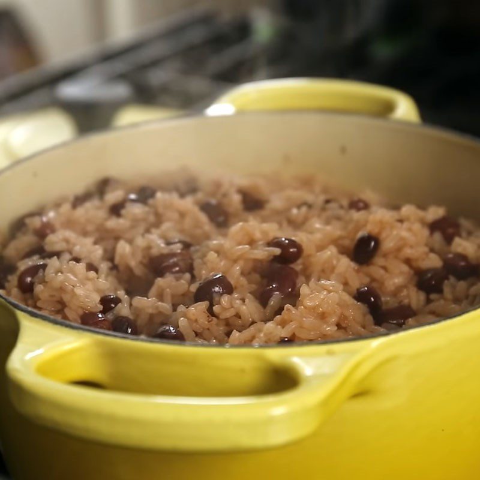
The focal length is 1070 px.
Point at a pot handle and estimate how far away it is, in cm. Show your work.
Pixel: (174, 411)
Edges: (9, 384), (348, 396)
Apparent size = sqrt((348 - 9)^2 + (396 - 384)^2) = 339 px
Real size: about 7.8 cm
Distance = focal length * real size / apparent size = 1070 * 7.8 / 339 = 24.6 cm
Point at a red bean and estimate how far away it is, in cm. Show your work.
Pixel: (172, 263)
Edges: (150, 266), (192, 260)
Apparent size = sqrt((192 - 150)^2 + (266 - 260)^2) = 42 px
Real size: about 1.4 cm
Distance = focal length * real size / apparent size = 1070 * 1.4 / 42 = 35.7 cm
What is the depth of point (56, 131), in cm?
46.7
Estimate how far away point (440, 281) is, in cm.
33.8
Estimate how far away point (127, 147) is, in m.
0.403
